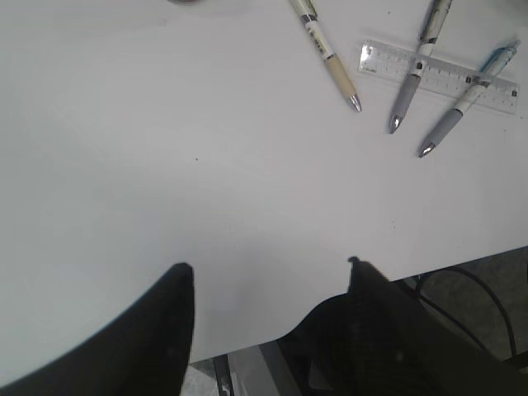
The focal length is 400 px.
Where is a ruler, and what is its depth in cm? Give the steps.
Position in the image: (384, 61)
Opposite edges: (435, 92), (443, 62)
Apparent size = sqrt((443 - 435)**2 + (92 - 62)**2) = 31 px
Real size ~ 2.8 cm
Distance = focal length * real size / apparent size = 400 * 2.8 / 31 = 36.1 cm
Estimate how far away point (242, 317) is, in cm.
35.7
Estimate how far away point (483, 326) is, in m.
1.402
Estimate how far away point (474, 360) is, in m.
0.071
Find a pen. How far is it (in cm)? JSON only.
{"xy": [334, 62], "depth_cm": 35.2}
